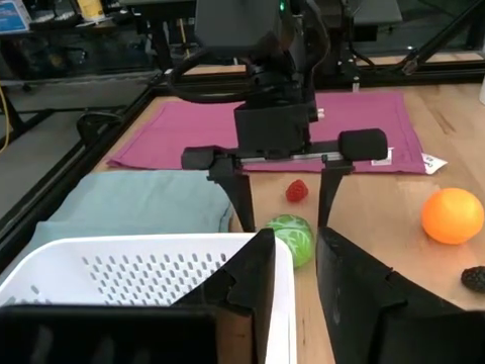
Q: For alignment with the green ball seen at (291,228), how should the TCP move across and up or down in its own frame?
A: Right by 1.2 cm, down by 8.6 cm.
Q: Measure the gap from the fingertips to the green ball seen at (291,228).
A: About 19.6 cm.
